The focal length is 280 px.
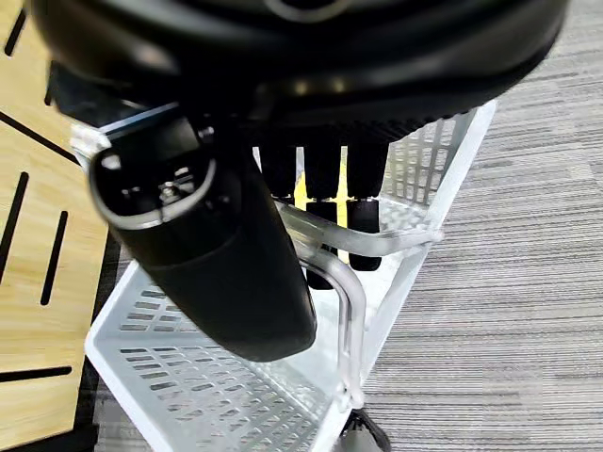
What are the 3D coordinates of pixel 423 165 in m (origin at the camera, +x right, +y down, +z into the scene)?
(0.142, -0.080, 0.327)

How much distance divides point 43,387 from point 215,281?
716mm

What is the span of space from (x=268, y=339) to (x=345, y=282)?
3.8 centimetres

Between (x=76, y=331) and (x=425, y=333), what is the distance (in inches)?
28.76

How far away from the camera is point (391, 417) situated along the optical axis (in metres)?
0.53

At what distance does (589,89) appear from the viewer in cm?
63.8

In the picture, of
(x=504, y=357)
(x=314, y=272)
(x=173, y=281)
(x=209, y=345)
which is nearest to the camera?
(x=173, y=281)

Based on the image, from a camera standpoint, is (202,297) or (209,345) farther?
(209,345)

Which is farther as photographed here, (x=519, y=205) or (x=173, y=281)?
(x=519, y=205)

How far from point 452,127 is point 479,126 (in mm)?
34

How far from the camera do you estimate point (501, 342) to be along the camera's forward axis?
52.8 cm

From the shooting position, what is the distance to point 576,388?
48.1 centimetres

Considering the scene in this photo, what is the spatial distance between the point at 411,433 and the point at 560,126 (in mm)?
718

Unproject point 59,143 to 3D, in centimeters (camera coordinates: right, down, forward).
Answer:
(-53.7, -20.4, 63.6)

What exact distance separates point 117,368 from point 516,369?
62.4 centimetres

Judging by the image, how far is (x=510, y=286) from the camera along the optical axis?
0.55m

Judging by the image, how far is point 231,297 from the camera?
0.232 feet

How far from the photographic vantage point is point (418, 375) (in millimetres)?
540

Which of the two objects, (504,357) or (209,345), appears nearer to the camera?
(209,345)

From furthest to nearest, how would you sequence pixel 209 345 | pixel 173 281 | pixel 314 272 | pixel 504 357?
pixel 504 357 > pixel 209 345 > pixel 314 272 > pixel 173 281

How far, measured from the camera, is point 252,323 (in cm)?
8.0

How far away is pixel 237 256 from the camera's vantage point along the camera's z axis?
0.209 ft

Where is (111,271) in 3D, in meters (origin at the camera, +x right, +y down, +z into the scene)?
(-0.477, 0.093, 0.722)
